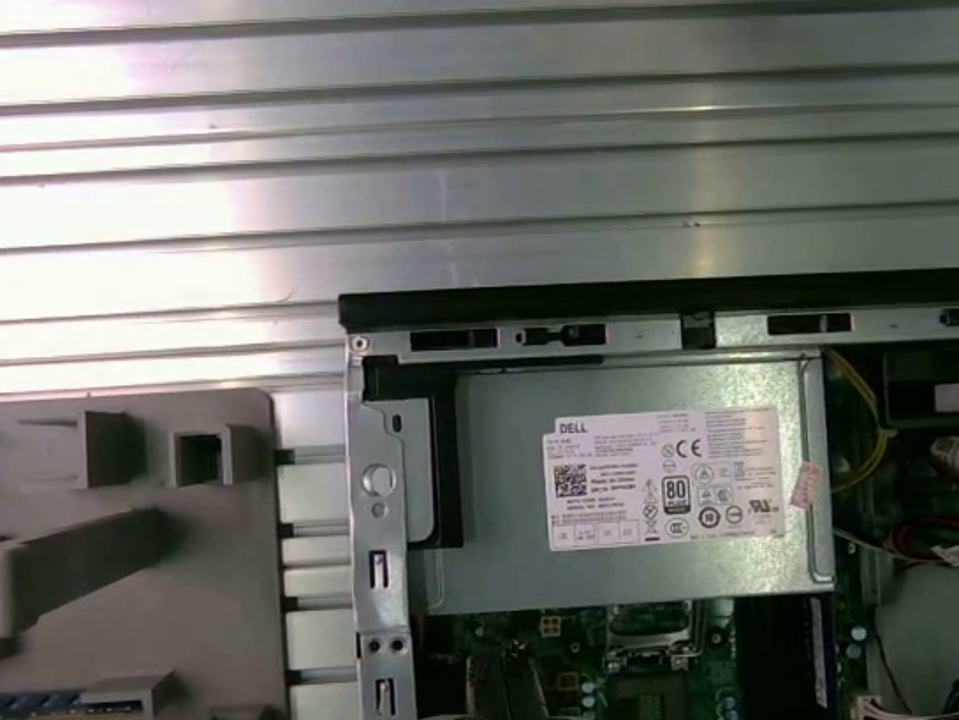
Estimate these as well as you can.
Operator: Depth-wise, the green motherboard or the open computer case: which comes first?
Robot: The open computer case.
Operator: Identify the one closer to the camera: the grey power supply box or the grey fixture tray.
Robot: The grey power supply box.
Operator: Planning a pinch grasp: is the grey power supply box narrower than the 180 millimeters finger gap? Write 1 for yes and 0 for no.
Robot: 1
Operator: Find the depth of the ribbed metal table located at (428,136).
Robot: 387 millimeters.
Operator: Okay, and how long is the grey power supply box?
Robot: 109 millimeters.
